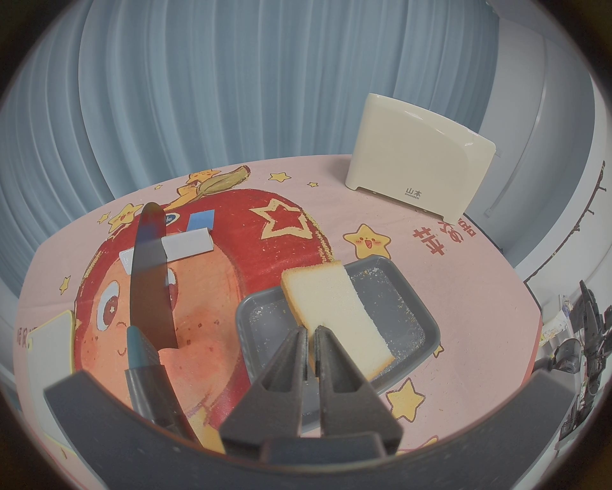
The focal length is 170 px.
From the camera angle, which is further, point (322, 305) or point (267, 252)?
point (267, 252)

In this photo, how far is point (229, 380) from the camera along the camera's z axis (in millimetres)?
96

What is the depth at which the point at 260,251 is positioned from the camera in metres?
0.180

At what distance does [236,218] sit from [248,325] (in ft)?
0.482

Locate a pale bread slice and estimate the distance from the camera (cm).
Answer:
(338, 313), 9.0 cm

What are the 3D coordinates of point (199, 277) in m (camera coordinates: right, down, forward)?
(-0.110, 0.033, 0.151)

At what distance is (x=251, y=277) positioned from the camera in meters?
0.158

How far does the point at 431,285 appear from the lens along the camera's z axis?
16.3 centimetres

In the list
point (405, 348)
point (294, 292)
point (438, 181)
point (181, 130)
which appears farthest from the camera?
point (181, 130)

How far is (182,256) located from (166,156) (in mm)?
842

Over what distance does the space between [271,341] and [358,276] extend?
0.101m

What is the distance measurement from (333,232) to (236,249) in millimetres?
118

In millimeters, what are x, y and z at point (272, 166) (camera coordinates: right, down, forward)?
(-74, -169, 335)

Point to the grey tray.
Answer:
(407, 320)

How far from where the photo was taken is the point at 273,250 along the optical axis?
7.19 inches

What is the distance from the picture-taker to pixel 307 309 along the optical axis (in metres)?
0.086

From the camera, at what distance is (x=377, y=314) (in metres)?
0.136

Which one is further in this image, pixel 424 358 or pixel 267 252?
pixel 267 252

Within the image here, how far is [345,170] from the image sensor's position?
0.345 m

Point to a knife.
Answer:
(149, 274)
